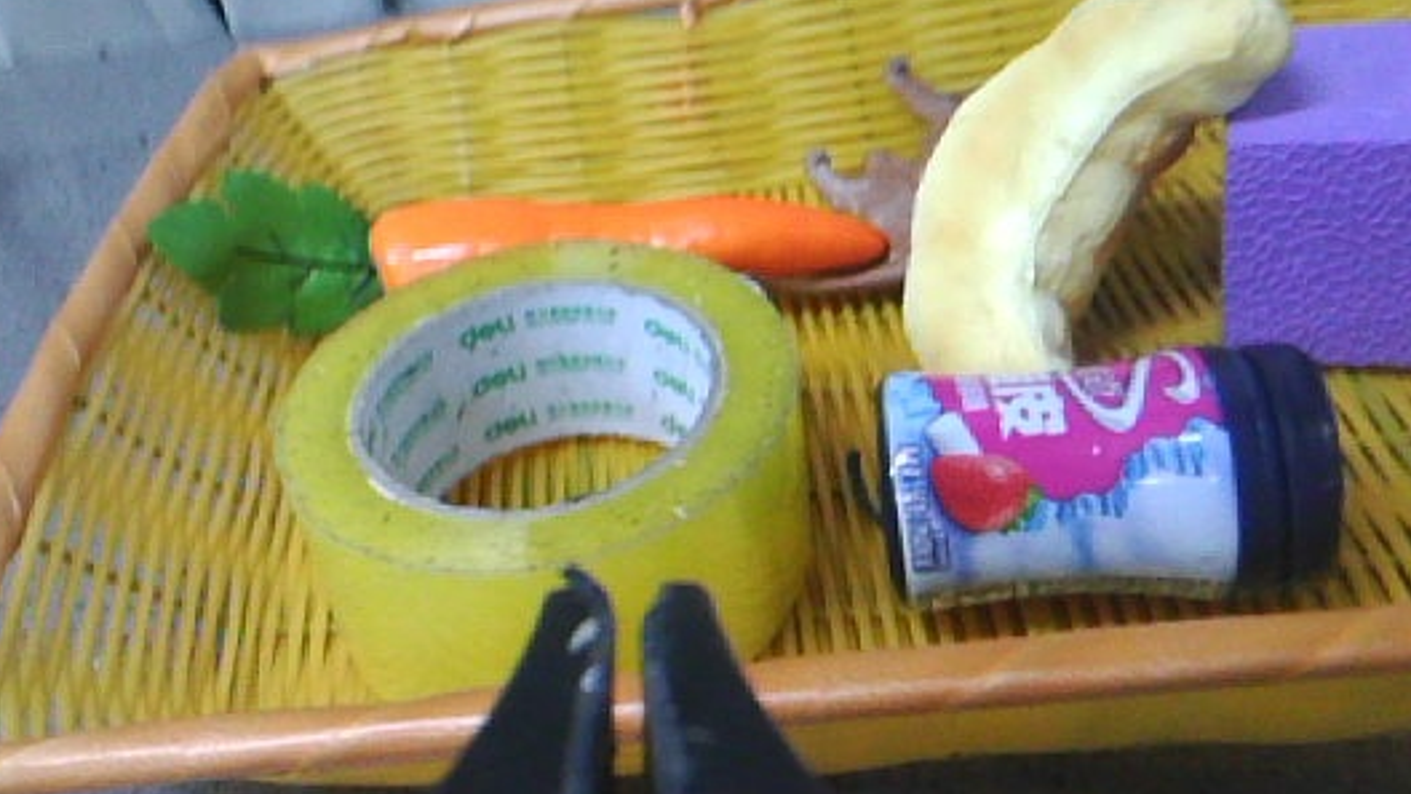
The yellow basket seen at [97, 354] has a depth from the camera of 0.31m.
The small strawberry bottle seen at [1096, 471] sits 0.24m from the camera.
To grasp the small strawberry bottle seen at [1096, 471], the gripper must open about 0.04m.
